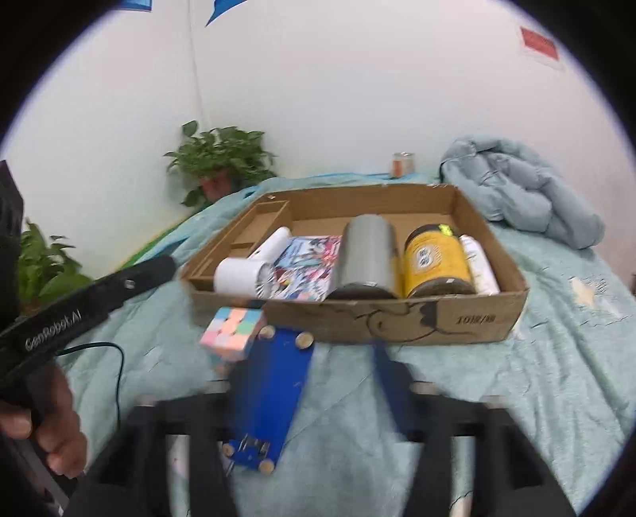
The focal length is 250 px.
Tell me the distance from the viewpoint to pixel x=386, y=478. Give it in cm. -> ~15.3 cm
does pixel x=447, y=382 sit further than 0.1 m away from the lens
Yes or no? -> Yes
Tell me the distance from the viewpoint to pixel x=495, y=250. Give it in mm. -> ~273 mm
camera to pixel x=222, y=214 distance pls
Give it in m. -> ~0.729 m
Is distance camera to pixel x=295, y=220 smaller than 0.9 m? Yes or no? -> Yes
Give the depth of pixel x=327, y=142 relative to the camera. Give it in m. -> ~0.961 m
